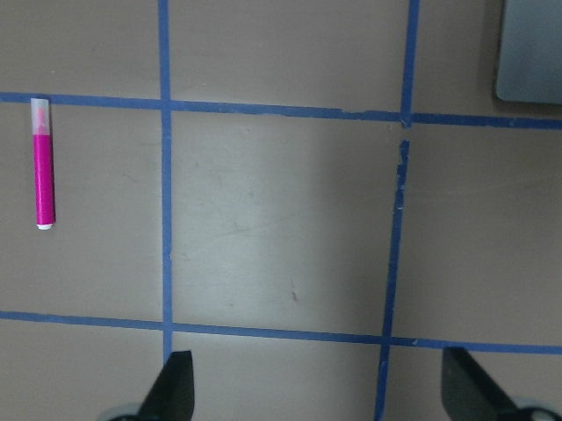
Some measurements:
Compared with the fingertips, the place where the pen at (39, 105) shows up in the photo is higher.
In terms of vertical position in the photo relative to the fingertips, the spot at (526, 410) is further down.
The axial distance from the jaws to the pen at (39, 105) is 260 millimeters.
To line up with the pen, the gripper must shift left.
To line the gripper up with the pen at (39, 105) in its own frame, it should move 257 millimeters left and 135 millimeters up.
